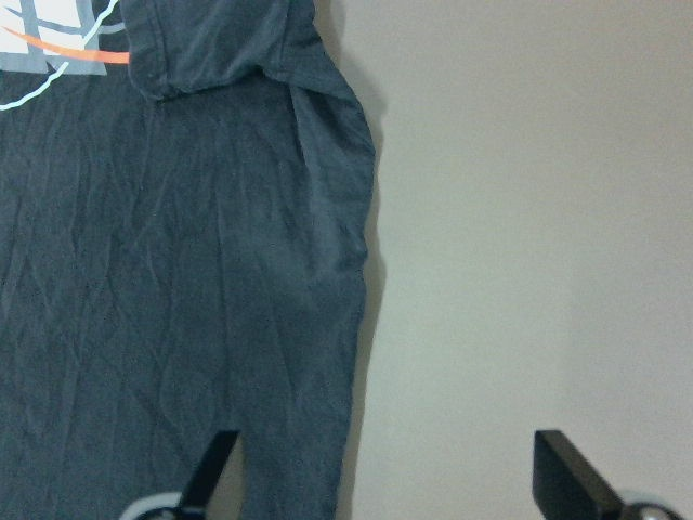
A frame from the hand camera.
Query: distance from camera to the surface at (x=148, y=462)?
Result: 31.6 centimetres
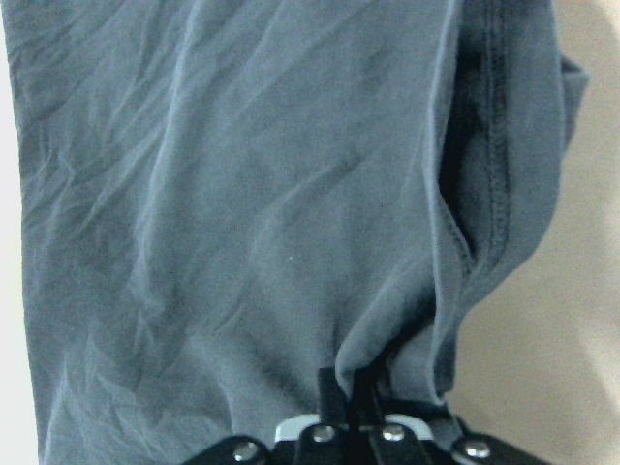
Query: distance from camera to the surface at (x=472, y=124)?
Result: 16.0 centimetres
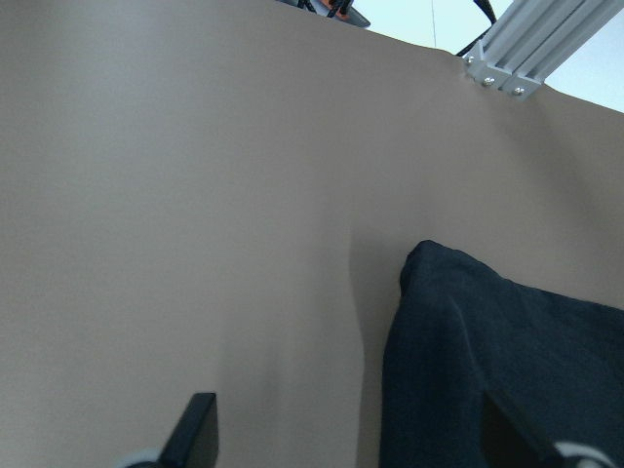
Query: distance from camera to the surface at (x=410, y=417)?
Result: 26.3 centimetres
